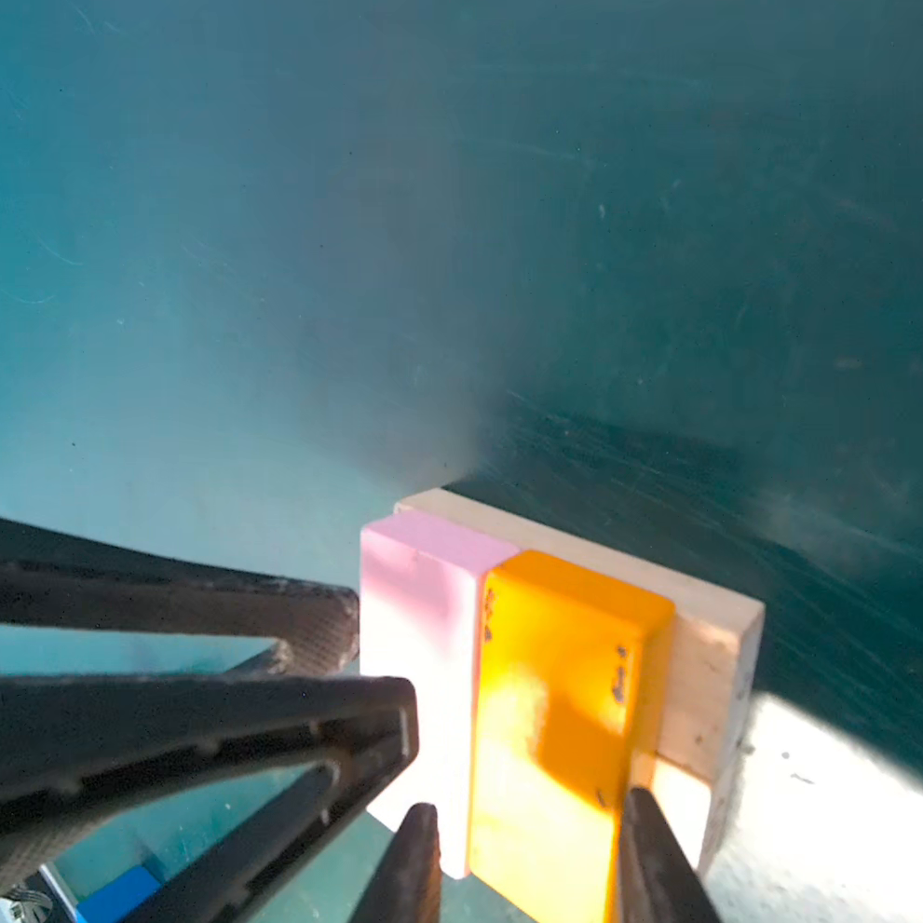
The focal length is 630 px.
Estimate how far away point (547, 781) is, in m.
0.097
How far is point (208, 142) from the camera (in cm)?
17.4
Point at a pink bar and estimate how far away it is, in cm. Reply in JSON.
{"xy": [428, 563], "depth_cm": 10.4}
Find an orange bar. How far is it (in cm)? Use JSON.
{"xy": [577, 637], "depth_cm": 9.1}
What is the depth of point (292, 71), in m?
0.149
